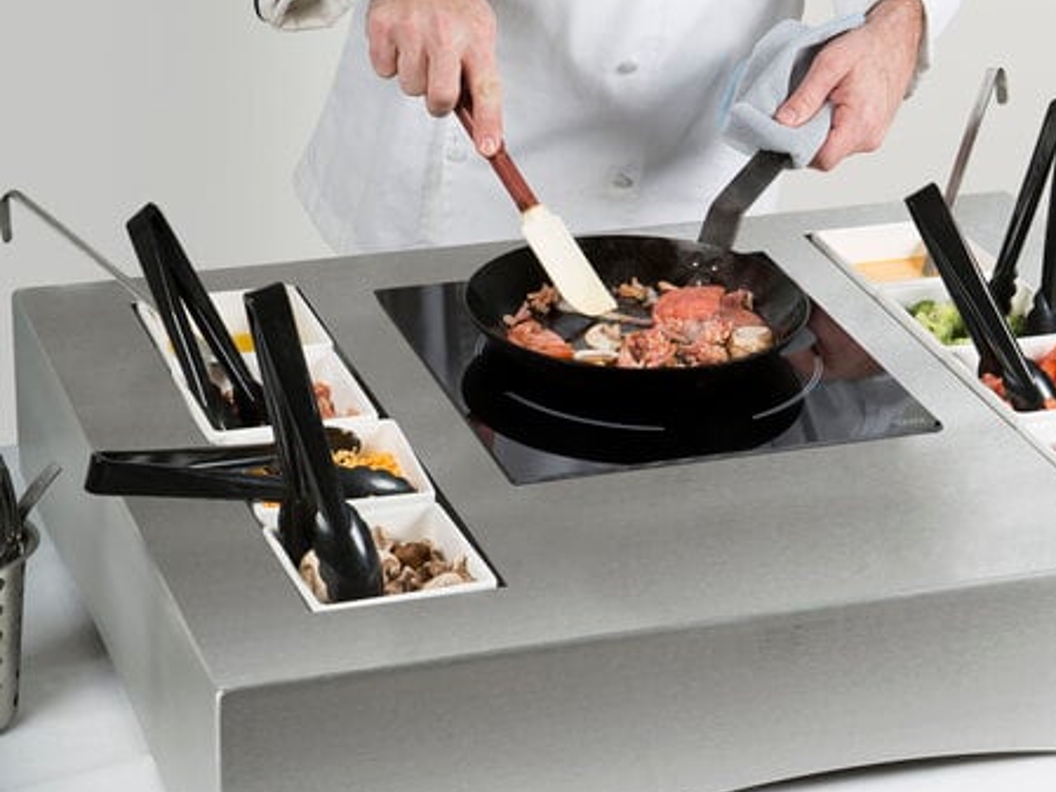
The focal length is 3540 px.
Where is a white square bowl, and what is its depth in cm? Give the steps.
Location: (262, 435)
Edges: (182, 398), (365, 393)
Size in the image = √((365 - 182)² + (398 - 393)²) = 183 px
Physical size ≈ 13.2 cm
Distance from the camera = focal length × physical size / size in the image = 3540 × 13.2 / 183 = 255.3 cm
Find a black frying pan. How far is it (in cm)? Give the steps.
Location: (650, 269)
Edges: (488, 358), (793, 283)
Size in the image = √((793 - 488)² + (358 - 283)²) = 314 px
Physical size ≈ 23.1 cm
Distance from the camera = focal length × physical size / size in the image = 3540 × 23.1 / 314 = 260.4 cm
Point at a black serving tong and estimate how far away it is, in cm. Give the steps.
Location: (222, 475)
Edges: (88, 471), (410, 485)
Size in the image = √((410 - 88)² + (485 - 471)²) = 322 px
Physical size ≈ 21.0 cm
Distance from the camera = focal length × physical size / size in the image = 3540 × 21.0 / 322 = 230.9 cm
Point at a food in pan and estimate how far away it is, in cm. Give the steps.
Location: (647, 327)
Edges: (506, 330), (767, 325)
Size in the image = √((767 - 506)² + (330 - 325)²) = 261 px
Physical size ≈ 19.2 cm
Distance from the camera = focal length × physical size / size in the image = 3540 × 19.2 / 261 = 260.4 cm
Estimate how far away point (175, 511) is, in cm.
233.5
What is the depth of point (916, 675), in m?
2.301
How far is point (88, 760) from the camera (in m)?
2.325
